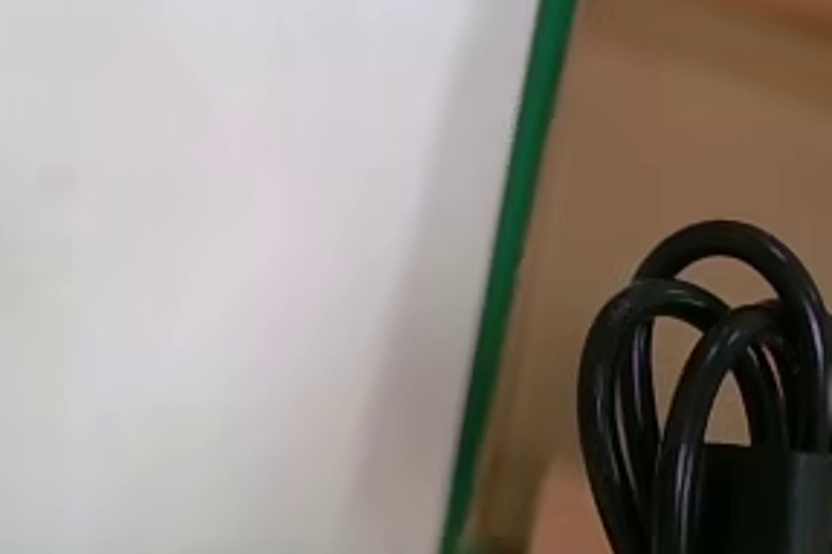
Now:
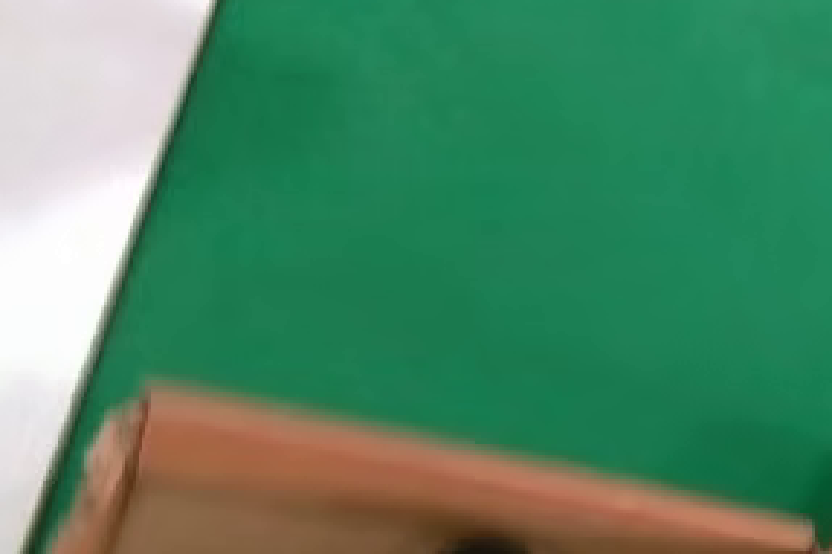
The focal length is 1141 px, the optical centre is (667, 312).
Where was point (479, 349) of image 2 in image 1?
out of view
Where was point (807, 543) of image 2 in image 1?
out of view
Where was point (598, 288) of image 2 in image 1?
out of view
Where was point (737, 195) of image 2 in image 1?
out of view
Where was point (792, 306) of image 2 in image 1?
out of view
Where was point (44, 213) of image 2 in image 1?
out of view
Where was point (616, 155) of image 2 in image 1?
out of view
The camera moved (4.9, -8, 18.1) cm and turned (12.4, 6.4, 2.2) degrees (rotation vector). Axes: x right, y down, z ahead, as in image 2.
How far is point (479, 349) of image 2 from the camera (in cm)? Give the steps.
In image 1: out of view, so can't triangulate
Depth ≈ 34.5 cm
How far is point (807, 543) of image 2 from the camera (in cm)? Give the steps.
In image 1: out of view, so can't triangulate
Depth ≈ 30.9 cm
